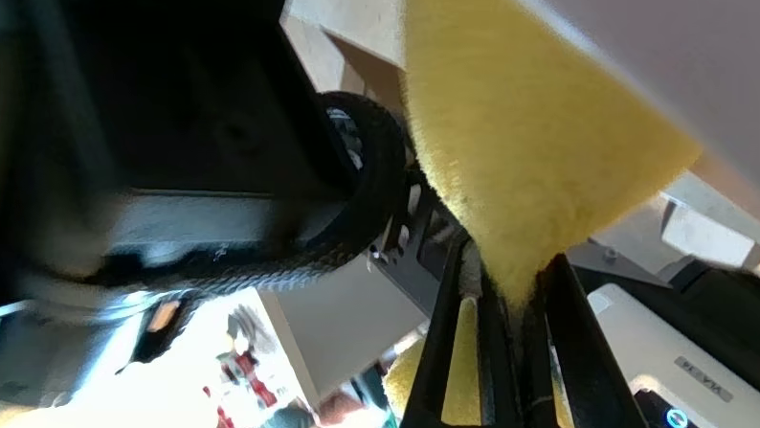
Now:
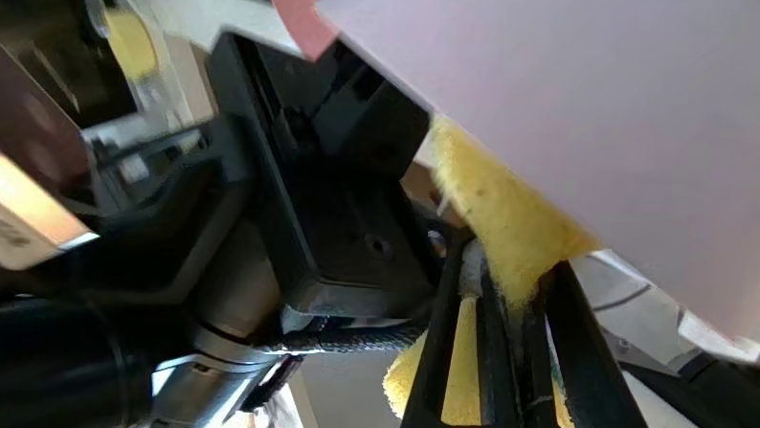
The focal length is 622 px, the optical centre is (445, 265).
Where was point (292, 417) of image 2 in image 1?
[271, 339]
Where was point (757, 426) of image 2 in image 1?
[754, 337]
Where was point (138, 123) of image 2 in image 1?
hidden
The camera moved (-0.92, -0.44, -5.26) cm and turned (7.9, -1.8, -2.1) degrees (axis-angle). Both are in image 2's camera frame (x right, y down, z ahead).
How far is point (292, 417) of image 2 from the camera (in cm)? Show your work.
In image 1: (271, 339)
Lens distortion: small
With the camera's turn undone = (271, 339) rotated by (-7.9, 1.8, 2.1) degrees = (284, 421)
Shift in x = 284 - 292 = -8 px, too small to triangulate
Estimated depth ~ 166.2 cm
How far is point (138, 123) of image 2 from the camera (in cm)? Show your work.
In image 1: hidden, so can't triangulate
Estimated depth ~ 127.3 cm
